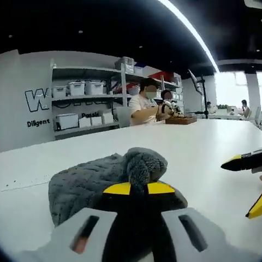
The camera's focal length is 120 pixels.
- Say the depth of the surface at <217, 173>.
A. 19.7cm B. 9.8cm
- A
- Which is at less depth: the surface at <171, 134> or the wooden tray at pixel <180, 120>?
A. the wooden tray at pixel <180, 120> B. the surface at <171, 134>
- B
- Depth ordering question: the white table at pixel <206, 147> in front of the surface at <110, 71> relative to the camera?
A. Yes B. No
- A
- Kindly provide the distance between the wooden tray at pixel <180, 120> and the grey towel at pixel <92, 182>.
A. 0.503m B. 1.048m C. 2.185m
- B
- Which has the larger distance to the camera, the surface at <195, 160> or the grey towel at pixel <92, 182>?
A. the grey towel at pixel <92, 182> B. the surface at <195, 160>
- B
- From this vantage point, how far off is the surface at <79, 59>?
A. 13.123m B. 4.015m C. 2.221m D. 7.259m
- C
